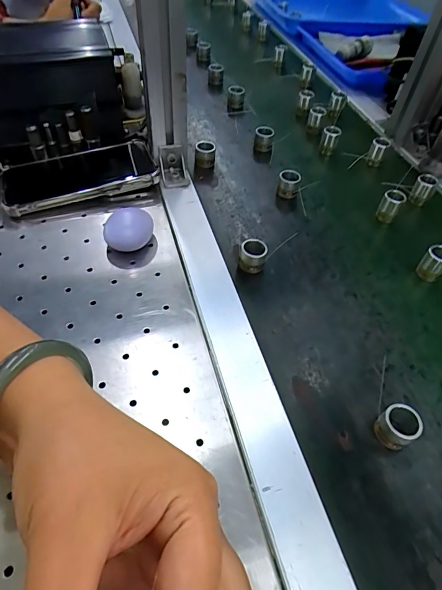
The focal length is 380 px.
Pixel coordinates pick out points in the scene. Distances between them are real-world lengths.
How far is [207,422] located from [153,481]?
12.8 cm

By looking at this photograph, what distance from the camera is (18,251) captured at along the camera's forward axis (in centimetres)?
36.8

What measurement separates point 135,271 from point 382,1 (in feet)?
3.166

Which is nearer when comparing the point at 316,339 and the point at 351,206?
the point at 316,339

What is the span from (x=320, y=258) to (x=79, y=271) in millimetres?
236

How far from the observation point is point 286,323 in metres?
0.336

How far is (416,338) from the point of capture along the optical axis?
1.115 feet

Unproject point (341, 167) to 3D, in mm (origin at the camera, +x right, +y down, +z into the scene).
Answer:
(157, -167, 501)

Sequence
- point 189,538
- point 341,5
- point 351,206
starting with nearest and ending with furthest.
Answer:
point 189,538
point 351,206
point 341,5

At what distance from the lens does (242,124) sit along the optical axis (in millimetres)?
542

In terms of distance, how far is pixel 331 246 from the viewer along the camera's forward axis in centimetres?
40.3

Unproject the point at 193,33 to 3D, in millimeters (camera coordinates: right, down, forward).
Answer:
(-46, -439, 646)

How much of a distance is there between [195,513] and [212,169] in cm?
40.6

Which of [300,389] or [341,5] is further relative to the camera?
[341,5]

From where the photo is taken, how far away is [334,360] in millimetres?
319

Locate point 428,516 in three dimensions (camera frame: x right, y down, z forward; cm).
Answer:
(13.4, 14.2, 24.7)

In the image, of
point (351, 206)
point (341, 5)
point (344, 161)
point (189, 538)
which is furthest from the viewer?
point (341, 5)

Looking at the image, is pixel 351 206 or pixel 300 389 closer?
pixel 300 389

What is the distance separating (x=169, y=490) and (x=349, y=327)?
24.2 centimetres

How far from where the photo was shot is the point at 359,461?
26.7 cm

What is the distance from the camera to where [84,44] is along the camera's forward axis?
1.351ft

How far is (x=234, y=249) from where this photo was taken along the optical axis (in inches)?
15.59

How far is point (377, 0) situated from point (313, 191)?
2.450 ft
